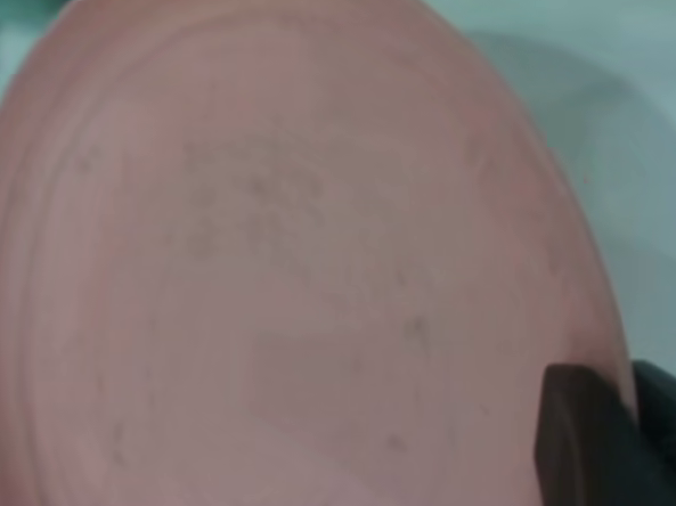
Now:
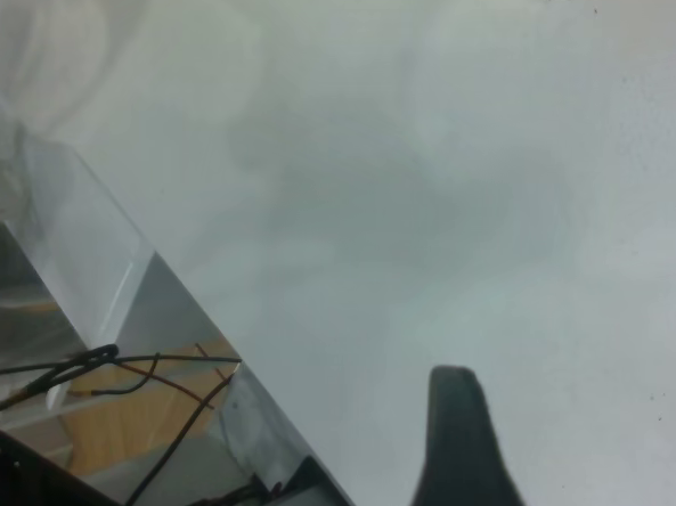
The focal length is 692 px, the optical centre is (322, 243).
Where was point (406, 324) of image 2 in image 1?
out of view
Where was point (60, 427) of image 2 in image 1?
out of view
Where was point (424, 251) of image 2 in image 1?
out of view
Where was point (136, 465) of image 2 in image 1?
out of view
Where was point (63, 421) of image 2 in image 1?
out of view
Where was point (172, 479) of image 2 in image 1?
out of view
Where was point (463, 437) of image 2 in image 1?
on the gripper
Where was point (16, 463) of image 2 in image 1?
out of view
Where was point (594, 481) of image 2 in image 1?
out of view
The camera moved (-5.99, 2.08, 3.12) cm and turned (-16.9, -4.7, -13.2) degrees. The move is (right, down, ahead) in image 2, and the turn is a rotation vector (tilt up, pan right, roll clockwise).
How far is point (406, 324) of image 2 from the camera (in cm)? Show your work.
Same point in image 1: out of view, so can't triangulate
Depth ~ 31.1 cm
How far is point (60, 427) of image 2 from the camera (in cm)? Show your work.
Same point in image 1: out of view, so can't triangulate
Depth ~ 277.3 cm
